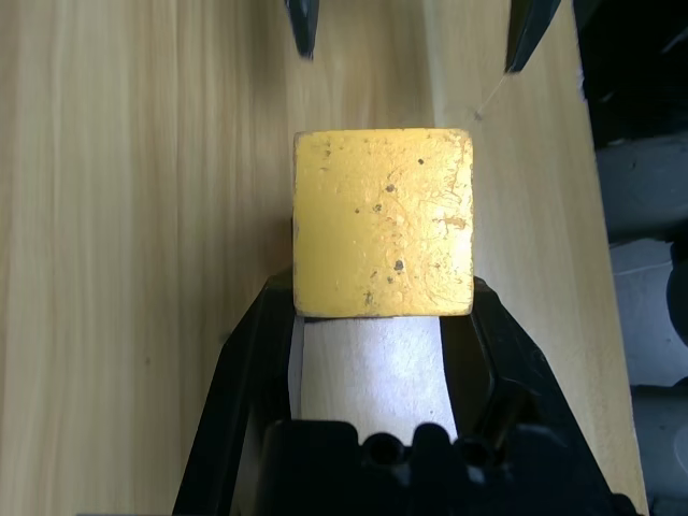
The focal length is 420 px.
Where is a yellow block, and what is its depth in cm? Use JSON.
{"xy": [383, 198], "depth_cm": 8.8}
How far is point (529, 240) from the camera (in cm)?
22.9
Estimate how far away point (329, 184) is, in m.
0.088
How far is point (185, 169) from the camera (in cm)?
21.8
